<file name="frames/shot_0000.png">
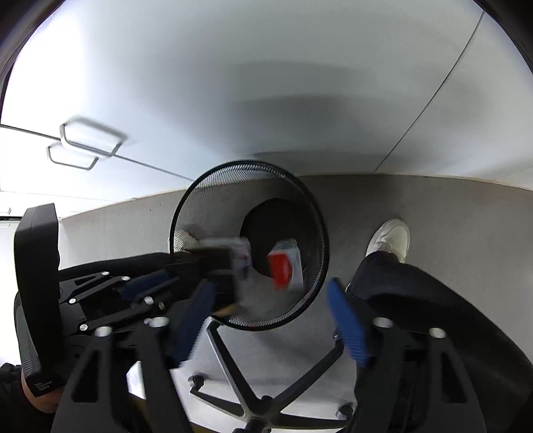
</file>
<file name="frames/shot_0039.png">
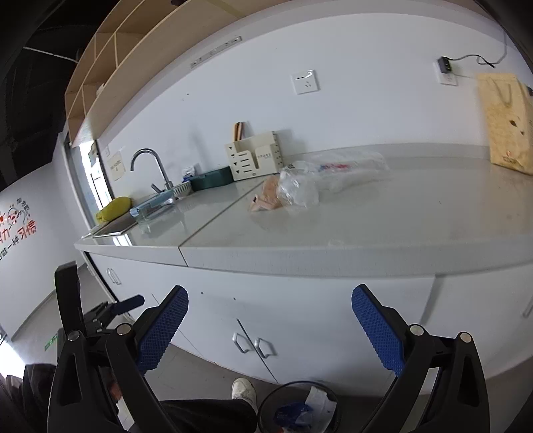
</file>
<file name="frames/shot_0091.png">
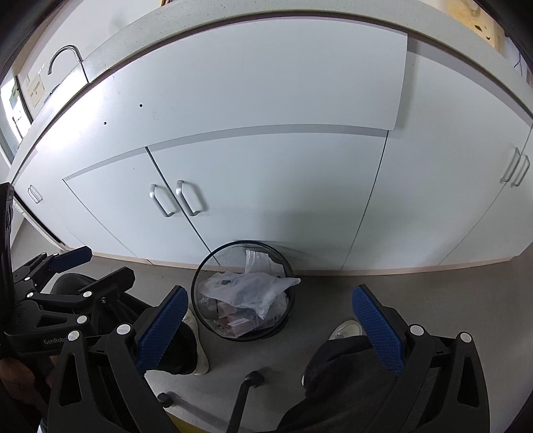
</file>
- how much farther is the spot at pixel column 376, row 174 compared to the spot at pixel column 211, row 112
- 8.4 centimeters.
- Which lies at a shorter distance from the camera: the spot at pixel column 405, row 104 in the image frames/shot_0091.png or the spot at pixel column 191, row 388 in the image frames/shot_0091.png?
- The spot at pixel column 405, row 104 in the image frames/shot_0091.png.
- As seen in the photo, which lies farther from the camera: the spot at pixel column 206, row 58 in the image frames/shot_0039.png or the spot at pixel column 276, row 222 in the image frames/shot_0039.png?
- The spot at pixel column 206, row 58 in the image frames/shot_0039.png.
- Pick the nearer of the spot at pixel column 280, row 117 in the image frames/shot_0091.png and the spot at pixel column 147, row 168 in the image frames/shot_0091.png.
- The spot at pixel column 280, row 117 in the image frames/shot_0091.png.
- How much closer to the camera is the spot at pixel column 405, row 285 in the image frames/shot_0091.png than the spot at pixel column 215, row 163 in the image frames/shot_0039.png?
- 35.2 centimeters.
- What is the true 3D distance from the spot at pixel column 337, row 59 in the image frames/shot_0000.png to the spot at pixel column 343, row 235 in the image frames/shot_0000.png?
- 48.1 centimeters.
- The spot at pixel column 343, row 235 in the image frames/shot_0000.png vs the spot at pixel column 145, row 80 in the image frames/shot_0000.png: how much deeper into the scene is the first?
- 43.5 centimeters.
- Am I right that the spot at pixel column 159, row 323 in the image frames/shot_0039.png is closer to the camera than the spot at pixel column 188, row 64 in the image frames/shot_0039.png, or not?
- Yep.
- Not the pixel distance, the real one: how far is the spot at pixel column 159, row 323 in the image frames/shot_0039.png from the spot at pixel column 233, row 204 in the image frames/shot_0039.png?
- 49.1 centimeters.
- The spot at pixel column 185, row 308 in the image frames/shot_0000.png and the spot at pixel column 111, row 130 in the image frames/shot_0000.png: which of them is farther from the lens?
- The spot at pixel column 111, row 130 in the image frames/shot_0000.png.
